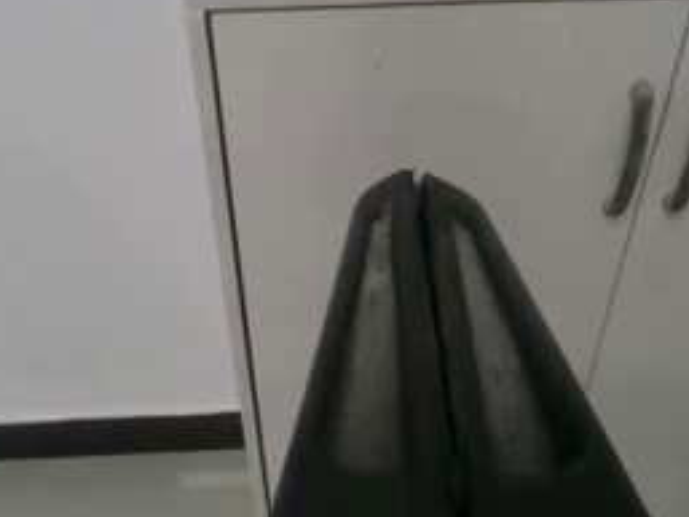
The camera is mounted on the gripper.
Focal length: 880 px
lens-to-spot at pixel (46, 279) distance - 0.856m.
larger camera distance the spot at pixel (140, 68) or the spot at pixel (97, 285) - The spot at pixel (97, 285).
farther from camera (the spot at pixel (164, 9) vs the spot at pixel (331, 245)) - The spot at pixel (164, 9).
